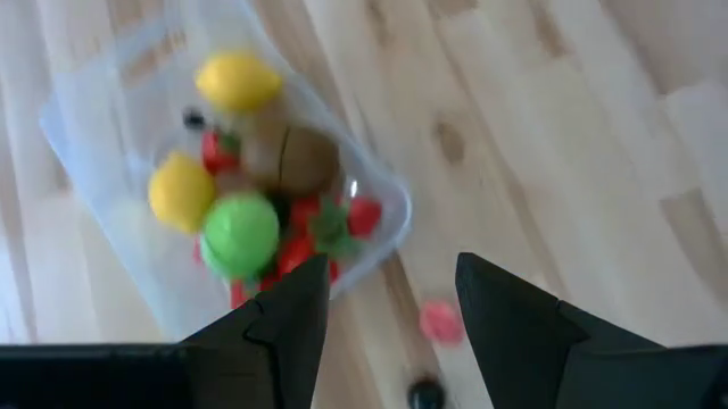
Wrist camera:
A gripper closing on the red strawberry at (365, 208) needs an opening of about 22 mm.
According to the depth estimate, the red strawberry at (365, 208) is 239 mm from the camera.
